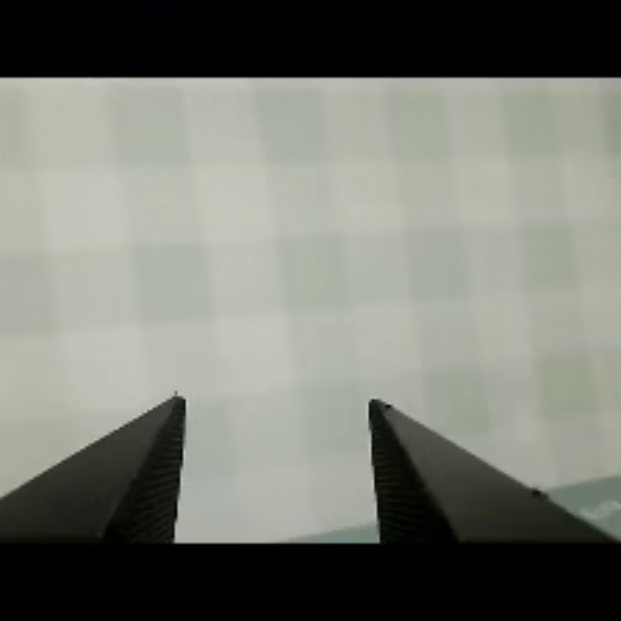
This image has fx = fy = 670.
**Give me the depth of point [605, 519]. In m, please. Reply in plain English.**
Approximately 0.414m.

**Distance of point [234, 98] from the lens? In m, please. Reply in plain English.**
Close to 0.357m.

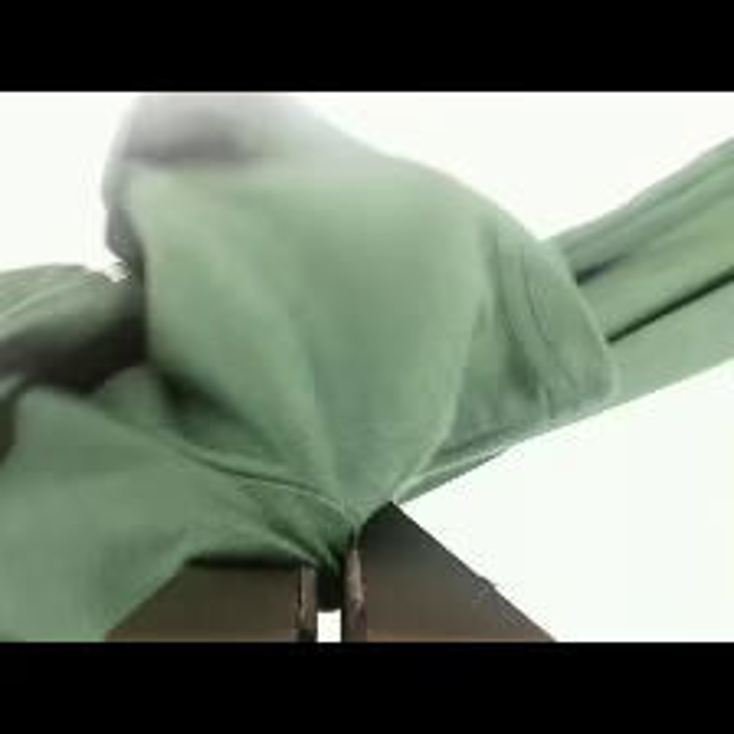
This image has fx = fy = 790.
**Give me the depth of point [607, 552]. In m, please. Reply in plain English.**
Approximately 0.601m.

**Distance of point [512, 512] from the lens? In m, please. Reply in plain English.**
Close to 0.583m.

